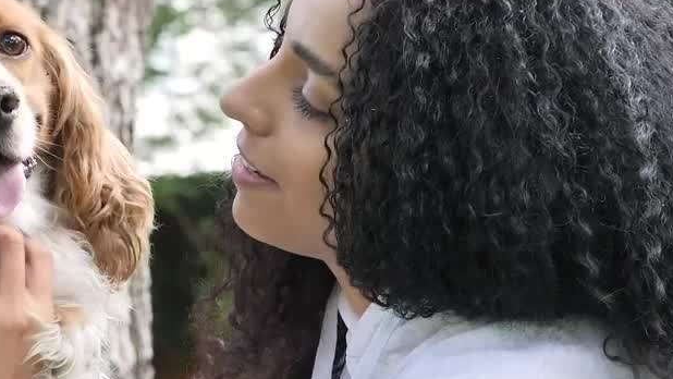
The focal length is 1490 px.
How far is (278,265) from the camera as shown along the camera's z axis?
246 cm

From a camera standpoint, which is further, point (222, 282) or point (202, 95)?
point (202, 95)

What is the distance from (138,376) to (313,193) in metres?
1.28

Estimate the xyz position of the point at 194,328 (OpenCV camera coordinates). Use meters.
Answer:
(-0.29, 0.28, 3.03)

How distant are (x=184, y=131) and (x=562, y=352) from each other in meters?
10.4

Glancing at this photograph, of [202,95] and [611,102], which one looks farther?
[202,95]

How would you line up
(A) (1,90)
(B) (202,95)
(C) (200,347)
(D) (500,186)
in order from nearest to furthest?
(D) (500,186) < (A) (1,90) < (C) (200,347) < (B) (202,95)

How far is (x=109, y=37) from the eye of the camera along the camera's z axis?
300 centimetres

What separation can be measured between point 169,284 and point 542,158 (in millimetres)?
9478

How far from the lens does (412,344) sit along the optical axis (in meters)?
1.83

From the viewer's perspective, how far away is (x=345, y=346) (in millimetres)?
2325

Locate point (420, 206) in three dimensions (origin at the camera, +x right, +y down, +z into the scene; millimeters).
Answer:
(98, 20, 1758)

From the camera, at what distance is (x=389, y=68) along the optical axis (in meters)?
1.79

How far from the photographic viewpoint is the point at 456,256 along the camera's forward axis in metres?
1.75

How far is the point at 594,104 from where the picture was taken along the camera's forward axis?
172cm

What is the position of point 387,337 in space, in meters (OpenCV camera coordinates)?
(0.06, 0.18, 1.86)

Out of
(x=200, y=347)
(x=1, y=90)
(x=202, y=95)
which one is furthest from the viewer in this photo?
(x=202, y=95)

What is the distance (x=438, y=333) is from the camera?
5.92ft

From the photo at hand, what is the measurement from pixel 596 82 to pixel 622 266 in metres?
0.21

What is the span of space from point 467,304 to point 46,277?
858 millimetres

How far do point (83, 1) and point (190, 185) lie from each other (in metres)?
7.47

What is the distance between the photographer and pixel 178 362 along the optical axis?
1176 cm

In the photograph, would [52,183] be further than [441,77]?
Yes
